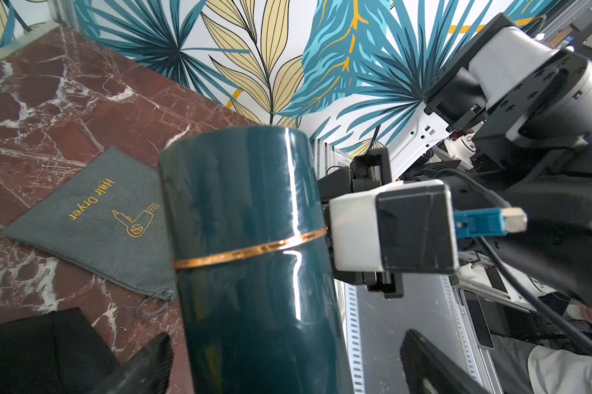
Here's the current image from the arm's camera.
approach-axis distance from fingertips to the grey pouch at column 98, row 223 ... 0.278 m
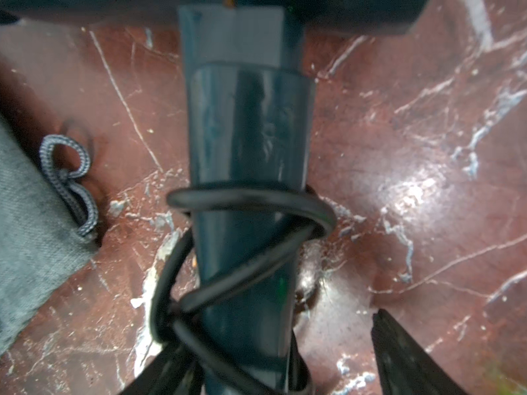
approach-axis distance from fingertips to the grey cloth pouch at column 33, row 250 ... 0.017 m
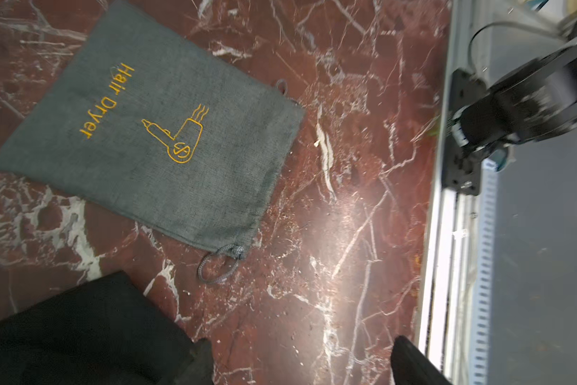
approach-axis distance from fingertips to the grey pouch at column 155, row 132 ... 0.219 m
